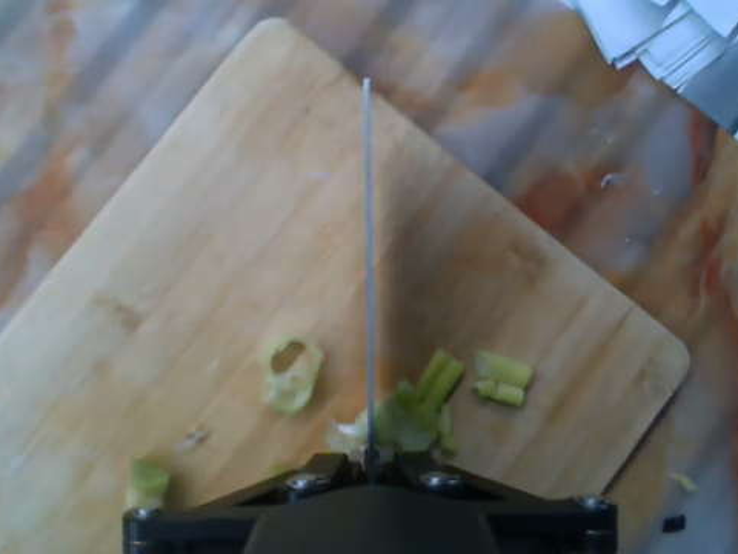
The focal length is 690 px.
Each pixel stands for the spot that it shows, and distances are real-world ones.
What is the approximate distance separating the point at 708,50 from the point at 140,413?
0.956 ft

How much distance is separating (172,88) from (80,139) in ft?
0.138

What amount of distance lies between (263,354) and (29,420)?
90 mm

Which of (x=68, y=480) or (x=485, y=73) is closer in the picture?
(x=68, y=480)

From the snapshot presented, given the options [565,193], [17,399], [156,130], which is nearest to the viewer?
[17,399]

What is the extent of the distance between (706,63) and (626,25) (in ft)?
0.144

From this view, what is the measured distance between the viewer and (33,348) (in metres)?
0.266

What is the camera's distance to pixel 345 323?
0.922 ft

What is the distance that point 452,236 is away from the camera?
0.938 ft

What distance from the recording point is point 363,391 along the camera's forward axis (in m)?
0.283

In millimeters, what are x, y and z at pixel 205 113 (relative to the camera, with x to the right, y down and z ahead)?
(-63, -64, 271)

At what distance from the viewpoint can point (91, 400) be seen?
10.61 inches

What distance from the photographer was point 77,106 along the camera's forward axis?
28.2 centimetres

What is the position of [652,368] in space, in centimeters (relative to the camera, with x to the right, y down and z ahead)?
(12.3, 4.0, 29.9)

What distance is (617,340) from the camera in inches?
11.69

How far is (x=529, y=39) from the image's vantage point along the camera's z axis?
0.997 feet

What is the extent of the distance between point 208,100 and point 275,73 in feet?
0.093

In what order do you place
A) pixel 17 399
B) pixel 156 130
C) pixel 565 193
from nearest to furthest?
1. pixel 17 399
2. pixel 156 130
3. pixel 565 193

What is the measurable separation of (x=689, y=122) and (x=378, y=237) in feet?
0.511

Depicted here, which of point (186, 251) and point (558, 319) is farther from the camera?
point (558, 319)

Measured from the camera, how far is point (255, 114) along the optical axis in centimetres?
27.3

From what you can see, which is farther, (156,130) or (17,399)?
(156,130)

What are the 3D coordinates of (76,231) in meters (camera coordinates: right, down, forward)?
(-0.118, -0.018, 0.284)
